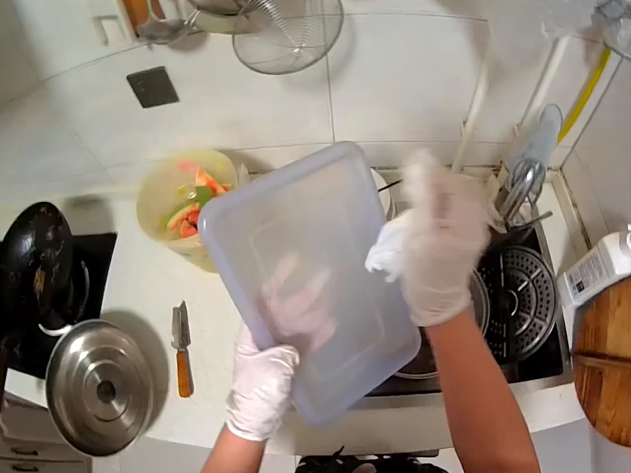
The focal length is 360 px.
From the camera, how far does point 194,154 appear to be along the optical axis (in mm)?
682

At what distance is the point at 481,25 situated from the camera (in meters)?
0.408

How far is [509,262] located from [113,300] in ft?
3.204

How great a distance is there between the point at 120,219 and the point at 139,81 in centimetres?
44.4

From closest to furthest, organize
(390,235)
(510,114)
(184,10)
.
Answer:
(390,235) → (184,10) → (510,114)

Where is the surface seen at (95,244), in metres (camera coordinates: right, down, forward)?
(-0.584, 0.023, 0.830)

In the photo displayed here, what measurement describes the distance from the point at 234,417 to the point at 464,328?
0.223 metres

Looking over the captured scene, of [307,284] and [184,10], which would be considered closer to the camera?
[307,284]

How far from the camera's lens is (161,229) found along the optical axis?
0.635m

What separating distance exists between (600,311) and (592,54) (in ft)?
1.669

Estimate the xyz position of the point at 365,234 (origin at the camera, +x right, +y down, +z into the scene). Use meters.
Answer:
(0.050, -0.002, 0.367)

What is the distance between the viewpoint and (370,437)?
60.3cm

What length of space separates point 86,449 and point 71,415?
8.4 cm

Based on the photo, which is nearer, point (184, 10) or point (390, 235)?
point (390, 235)

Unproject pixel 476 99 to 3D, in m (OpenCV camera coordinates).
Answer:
(0.293, -0.254, 0.584)

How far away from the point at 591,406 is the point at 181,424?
0.835m

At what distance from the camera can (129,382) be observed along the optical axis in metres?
0.637

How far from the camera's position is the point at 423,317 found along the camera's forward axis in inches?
11.58

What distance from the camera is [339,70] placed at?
59.1 centimetres

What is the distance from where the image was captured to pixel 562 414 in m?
0.566

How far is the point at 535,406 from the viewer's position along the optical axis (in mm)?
611

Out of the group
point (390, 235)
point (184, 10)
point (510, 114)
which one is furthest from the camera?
point (510, 114)
